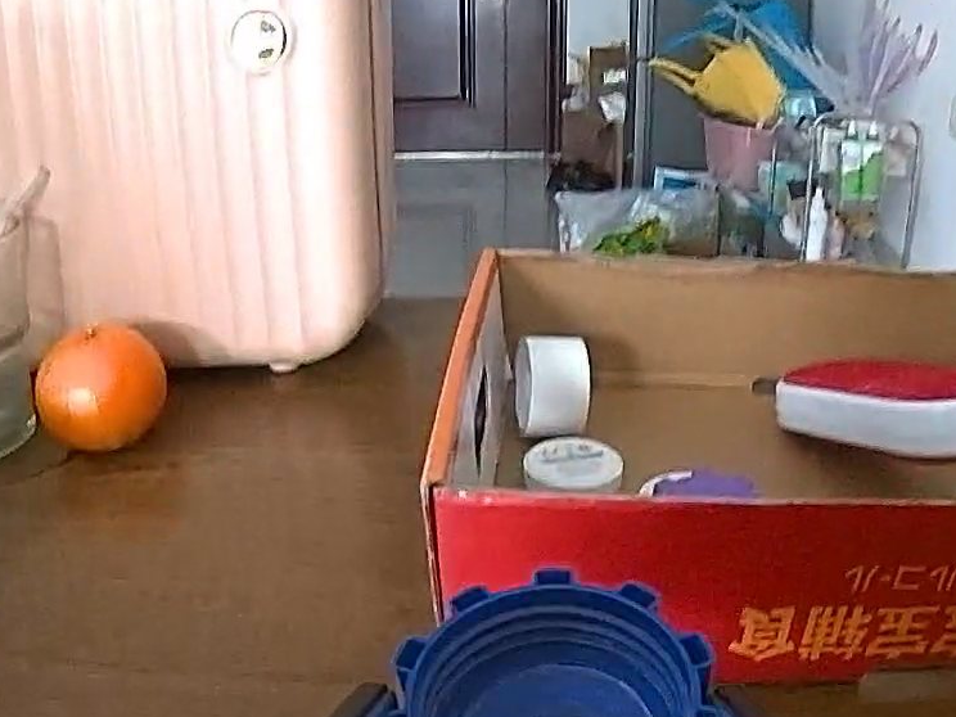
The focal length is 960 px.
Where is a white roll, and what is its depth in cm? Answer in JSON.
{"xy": [549, 360], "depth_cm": 40.7}
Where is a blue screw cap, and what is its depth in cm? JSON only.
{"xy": [557, 713], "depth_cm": 14.7}
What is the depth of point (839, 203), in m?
1.92
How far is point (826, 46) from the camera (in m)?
2.58
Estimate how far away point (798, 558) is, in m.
0.26
